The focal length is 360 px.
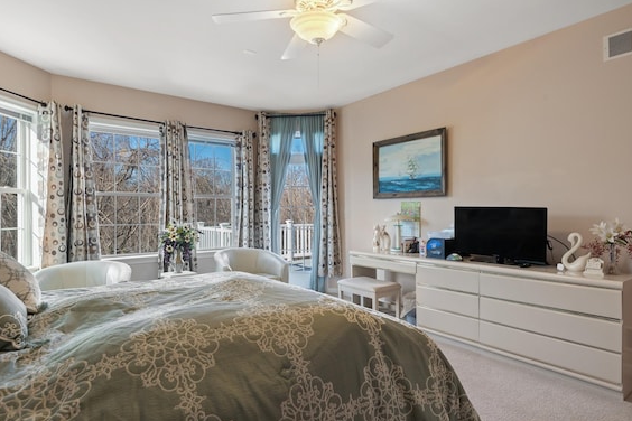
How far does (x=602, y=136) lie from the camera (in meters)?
2.92

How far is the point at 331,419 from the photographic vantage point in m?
1.22

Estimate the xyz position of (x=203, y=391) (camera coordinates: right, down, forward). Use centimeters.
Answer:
(-32, 52, 102)

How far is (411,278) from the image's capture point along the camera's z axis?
170 inches

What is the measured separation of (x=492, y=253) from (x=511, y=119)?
1.26m

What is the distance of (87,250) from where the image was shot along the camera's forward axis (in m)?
3.85

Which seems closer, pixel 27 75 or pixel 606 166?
pixel 606 166

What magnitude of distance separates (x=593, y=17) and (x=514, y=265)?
203 cm

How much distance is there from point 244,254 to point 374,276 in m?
1.67

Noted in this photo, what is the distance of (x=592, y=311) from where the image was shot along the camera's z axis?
2.55m

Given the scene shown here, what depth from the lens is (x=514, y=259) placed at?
10.4ft

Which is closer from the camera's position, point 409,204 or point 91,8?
point 91,8

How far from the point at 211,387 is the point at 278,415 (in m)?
0.24

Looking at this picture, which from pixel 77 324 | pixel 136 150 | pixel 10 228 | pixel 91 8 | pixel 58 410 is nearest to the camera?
pixel 58 410

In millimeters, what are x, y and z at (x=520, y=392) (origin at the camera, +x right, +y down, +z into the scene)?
(1409, 1260, 2541)

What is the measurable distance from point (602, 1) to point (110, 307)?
372cm

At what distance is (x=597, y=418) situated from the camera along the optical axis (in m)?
2.23

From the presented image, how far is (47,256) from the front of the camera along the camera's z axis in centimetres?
359

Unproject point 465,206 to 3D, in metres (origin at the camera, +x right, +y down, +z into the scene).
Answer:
(1.52, -0.04, 3.77)

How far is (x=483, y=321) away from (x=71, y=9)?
4031 mm

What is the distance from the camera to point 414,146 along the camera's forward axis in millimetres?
4251

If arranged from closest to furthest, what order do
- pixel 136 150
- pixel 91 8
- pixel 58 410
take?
pixel 58 410
pixel 91 8
pixel 136 150

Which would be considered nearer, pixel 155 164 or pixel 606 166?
pixel 606 166
